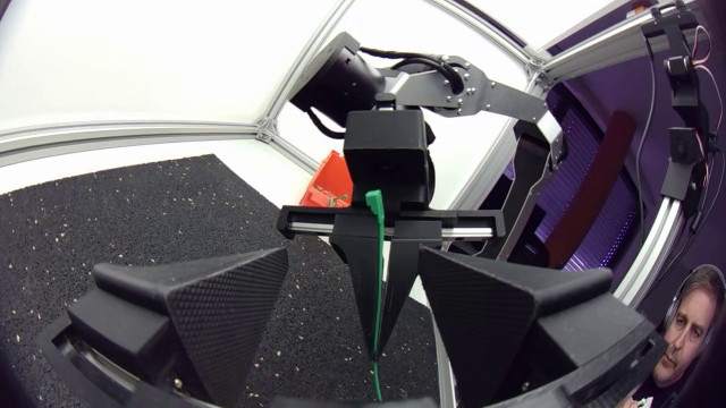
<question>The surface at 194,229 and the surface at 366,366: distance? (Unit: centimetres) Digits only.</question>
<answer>29.4</answer>
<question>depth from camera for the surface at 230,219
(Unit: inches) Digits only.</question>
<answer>14.9</answer>
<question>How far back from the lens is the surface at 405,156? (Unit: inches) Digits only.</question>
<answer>5.2</answer>
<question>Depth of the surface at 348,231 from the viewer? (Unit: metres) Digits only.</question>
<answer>0.163</answer>
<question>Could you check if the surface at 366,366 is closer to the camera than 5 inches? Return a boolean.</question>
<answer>false</answer>
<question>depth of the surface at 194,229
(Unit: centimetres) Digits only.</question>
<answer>30.6</answer>
